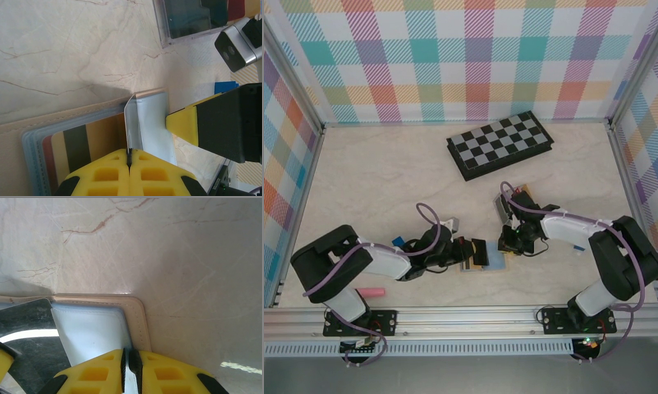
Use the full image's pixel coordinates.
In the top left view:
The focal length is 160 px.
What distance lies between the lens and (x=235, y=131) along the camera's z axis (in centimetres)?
12.2

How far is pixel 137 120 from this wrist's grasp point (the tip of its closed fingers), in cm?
4.5

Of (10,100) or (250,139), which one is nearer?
(10,100)

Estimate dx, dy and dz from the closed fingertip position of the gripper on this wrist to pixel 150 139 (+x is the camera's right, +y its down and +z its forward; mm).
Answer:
(20, 3, 56)

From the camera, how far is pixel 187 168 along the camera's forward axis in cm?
22.7

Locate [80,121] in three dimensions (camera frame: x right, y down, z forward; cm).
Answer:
(-2.8, 1.4, 9.5)

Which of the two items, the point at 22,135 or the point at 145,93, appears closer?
the point at 22,135

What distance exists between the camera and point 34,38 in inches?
3.07

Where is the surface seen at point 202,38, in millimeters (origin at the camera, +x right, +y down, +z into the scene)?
(130, -107, 284)

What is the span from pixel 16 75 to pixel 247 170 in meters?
0.733

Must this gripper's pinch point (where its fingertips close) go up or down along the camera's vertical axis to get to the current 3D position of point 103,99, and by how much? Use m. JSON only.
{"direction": "up", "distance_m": 0.035}

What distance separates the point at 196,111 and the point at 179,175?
0.086 m

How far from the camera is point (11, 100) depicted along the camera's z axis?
7.1 cm

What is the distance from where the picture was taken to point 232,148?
0.404 ft

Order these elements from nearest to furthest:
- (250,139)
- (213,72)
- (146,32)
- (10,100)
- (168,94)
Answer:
(10,100)
(250,139)
(146,32)
(168,94)
(213,72)

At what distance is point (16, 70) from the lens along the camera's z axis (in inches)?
2.85

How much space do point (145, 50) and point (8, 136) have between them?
0.400 feet

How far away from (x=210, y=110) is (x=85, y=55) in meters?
0.105

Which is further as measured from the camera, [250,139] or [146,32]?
[146,32]

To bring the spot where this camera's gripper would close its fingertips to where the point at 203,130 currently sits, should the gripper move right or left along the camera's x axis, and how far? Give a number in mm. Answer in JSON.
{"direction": "right", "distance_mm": 62}

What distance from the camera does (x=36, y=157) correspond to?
0.076m

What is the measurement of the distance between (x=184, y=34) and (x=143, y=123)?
10.2cm

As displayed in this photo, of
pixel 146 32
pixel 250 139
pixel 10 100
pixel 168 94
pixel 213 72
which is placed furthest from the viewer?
pixel 213 72

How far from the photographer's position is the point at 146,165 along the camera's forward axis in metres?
0.070

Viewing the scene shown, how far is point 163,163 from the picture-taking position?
0.072m

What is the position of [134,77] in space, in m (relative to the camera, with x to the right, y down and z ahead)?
(0.005, -0.018, 0.137)

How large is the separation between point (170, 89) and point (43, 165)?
149 millimetres
